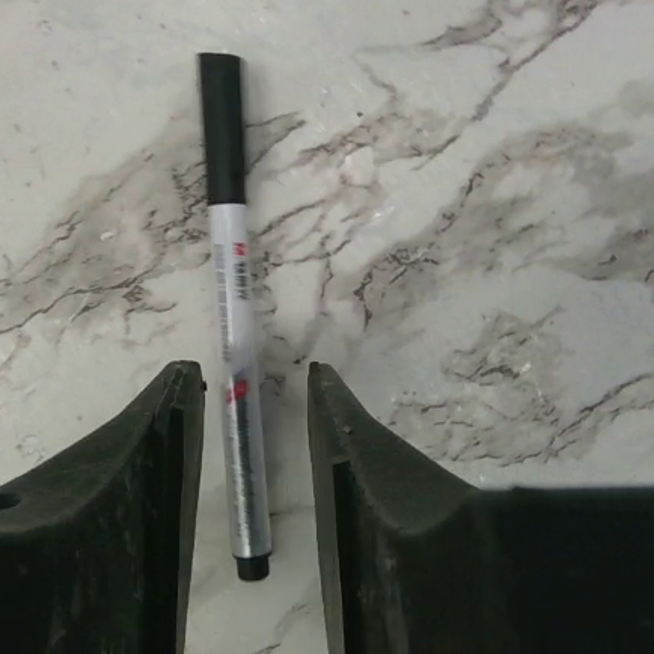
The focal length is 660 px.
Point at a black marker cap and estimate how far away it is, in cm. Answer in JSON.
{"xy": [219, 65], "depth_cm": 17.3}
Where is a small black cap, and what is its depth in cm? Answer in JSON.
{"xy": [253, 567], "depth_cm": 17.8}
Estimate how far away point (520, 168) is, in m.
0.179
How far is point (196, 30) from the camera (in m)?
0.180
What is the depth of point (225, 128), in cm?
17.4
